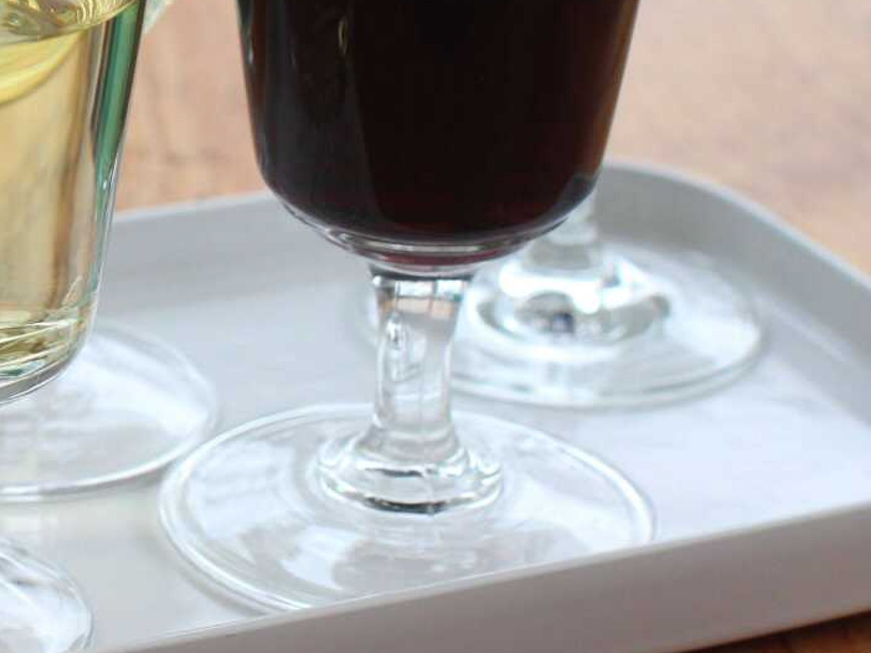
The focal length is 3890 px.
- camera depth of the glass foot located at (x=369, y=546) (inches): 25
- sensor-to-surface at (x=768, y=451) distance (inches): 27
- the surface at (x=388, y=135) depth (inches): 24
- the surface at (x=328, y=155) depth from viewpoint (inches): 24
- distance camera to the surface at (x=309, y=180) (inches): 24
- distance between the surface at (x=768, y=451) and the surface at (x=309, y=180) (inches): 4
